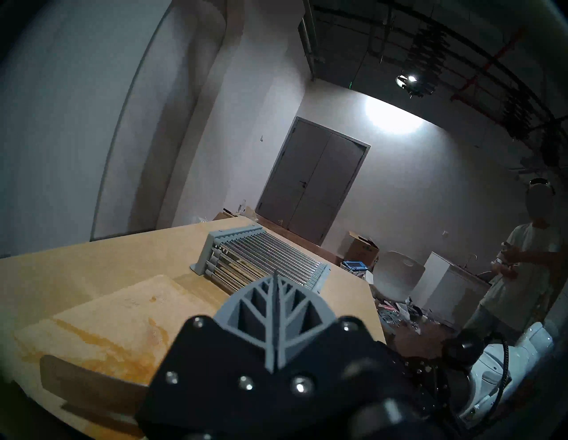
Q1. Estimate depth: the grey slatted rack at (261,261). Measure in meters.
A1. 0.41 m

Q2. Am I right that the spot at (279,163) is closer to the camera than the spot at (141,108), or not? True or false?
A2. false

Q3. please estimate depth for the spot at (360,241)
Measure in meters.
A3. 3.41 m

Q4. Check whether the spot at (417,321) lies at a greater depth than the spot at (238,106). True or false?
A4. true

